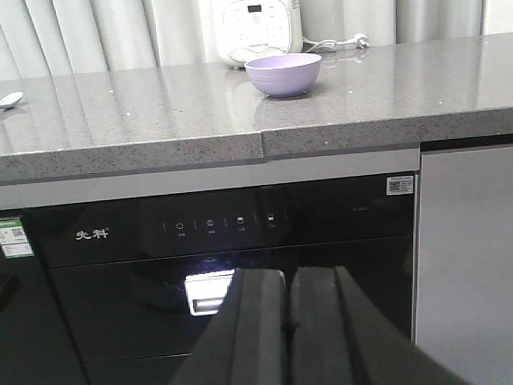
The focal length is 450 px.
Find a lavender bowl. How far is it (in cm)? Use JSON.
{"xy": [282, 73], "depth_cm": 72.4}
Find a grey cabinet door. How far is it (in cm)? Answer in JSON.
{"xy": [496, 268], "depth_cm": 73.3}
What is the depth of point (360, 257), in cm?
72.5
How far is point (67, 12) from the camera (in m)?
1.151
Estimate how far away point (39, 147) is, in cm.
64.4
